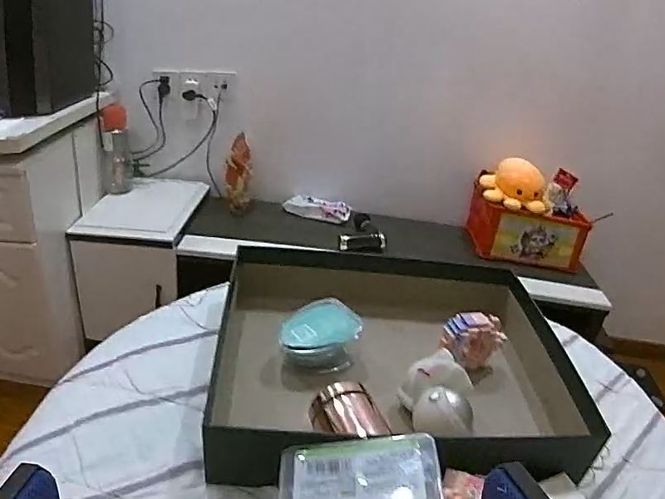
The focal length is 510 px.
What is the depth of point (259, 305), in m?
0.49
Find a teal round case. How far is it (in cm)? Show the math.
Pixel: (317, 334)
Edge pixels: (285, 320), (349, 346)
Span in pixels = √((349 - 285)² + (346 - 320)²) = 69 px
Physical span ≈ 5.6 cm
Depth = focal length × physical span / span in pixels = 510 × 5.6 / 69 = 41.4 cm
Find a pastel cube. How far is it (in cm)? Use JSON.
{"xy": [474, 338], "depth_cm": 40.3}
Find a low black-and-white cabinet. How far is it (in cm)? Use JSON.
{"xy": [421, 239], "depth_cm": 137.8}
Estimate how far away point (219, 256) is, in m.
1.24
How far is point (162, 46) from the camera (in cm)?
130.8
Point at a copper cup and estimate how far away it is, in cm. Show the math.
Pixel: (349, 411)
Edge pixels: (309, 410), (378, 410)
Span in pixels = 378 - 309 = 69 px
Physical span ≈ 4.6 cm
Depth = focal length × physical span / span in pixels = 510 × 4.6 / 69 = 34.0 cm
